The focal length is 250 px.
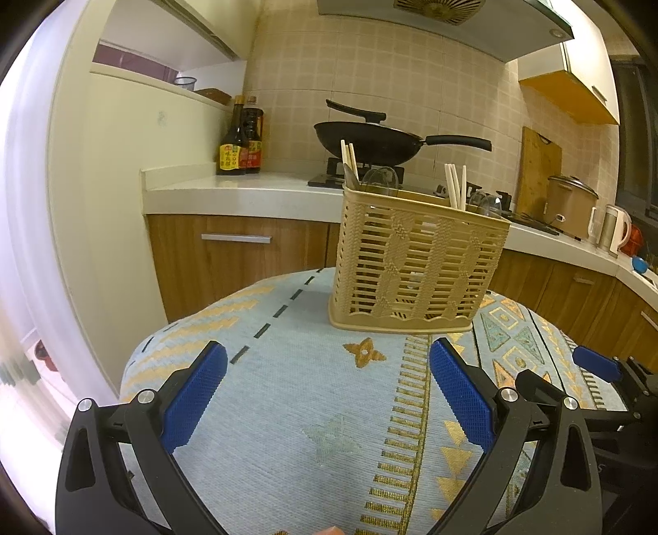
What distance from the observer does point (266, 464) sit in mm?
128

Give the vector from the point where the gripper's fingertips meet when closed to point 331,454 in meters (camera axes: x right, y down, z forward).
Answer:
(0.002, 0.091, 0.011)

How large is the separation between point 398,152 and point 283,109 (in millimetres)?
552

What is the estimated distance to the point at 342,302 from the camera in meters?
0.262

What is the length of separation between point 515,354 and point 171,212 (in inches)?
24.53

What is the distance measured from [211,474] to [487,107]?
1.351 meters

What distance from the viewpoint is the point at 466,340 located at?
0.267 meters

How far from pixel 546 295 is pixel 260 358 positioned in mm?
735

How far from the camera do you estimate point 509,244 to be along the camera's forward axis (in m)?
0.438

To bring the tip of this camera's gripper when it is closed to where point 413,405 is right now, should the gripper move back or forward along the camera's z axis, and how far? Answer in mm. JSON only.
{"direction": "forward", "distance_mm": 53}

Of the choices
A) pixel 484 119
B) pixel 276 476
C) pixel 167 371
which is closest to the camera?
pixel 276 476

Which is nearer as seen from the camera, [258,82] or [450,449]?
[450,449]

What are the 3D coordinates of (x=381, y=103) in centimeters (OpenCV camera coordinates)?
(20.9, -67.1, 82.3)

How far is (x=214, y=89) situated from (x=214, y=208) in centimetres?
58.2

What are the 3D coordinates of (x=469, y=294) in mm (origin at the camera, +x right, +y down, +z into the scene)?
(161, 24, 258)

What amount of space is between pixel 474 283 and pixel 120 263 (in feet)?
1.908

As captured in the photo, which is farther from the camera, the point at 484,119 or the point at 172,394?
the point at 484,119

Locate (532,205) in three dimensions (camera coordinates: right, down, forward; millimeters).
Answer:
(992, -328, 901)

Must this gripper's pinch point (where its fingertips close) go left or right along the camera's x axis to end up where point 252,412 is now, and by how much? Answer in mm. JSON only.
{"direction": "left", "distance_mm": 58}

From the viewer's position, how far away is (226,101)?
2.299 ft

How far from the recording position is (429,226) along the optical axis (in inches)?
8.62

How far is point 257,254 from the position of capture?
0.472 metres

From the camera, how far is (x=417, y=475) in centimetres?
12.6

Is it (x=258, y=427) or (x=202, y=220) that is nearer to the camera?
(x=258, y=427)

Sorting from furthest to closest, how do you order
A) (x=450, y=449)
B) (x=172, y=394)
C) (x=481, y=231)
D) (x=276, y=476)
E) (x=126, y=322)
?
(x=126, y=322) > (x=481, y=231) > (x=450, y=449) > (x=276, y=476) > (x=172, y=394)

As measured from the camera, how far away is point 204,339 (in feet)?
0.743

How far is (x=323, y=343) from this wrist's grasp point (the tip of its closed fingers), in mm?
122
